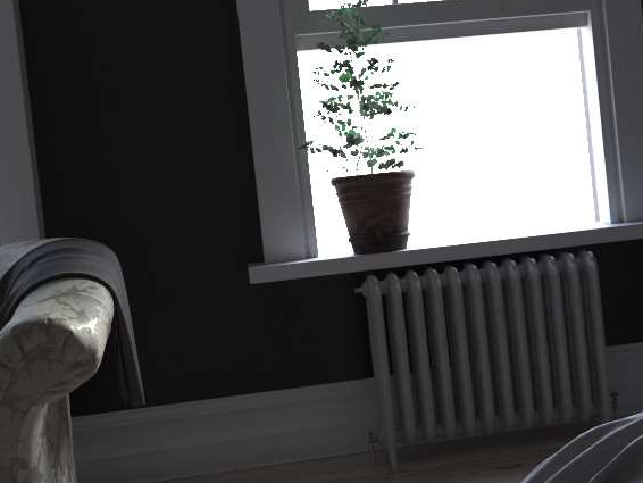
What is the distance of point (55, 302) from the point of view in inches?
118

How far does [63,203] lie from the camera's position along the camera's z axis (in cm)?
449

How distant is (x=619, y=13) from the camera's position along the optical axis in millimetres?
4523

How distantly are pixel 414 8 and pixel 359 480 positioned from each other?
2064 mm

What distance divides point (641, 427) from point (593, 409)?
8.04 feet

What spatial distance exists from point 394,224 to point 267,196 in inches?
22.6

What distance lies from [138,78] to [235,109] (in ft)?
1.47

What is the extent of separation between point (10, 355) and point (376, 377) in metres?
1.96

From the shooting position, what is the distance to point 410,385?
428cm

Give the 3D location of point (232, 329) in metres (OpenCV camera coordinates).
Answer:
(-0.40, 0.39, 4.58)

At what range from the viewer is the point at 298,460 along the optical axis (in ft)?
15.0

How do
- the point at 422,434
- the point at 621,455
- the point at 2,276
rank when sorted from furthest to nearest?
1. the point at 422,434
2. the point at 2,276
3. the point at 621,455

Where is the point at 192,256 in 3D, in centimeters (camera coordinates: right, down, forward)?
(-57, 6, 455)

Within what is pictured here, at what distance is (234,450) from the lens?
4566 mm

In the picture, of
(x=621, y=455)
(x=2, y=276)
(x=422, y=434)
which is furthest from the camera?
(x=422, y=434)

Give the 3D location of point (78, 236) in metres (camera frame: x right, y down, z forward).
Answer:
(-1.06, -0.02, 4.51)

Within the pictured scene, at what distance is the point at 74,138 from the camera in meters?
4.49

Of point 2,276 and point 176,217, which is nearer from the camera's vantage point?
point 2,276

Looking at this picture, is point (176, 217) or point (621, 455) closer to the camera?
point (621, 455)

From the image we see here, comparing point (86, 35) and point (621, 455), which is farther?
point (86, 35)

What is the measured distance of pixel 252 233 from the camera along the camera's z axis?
457cm

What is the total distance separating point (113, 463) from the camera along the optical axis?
4527 millimetres

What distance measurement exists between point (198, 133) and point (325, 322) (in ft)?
3.37
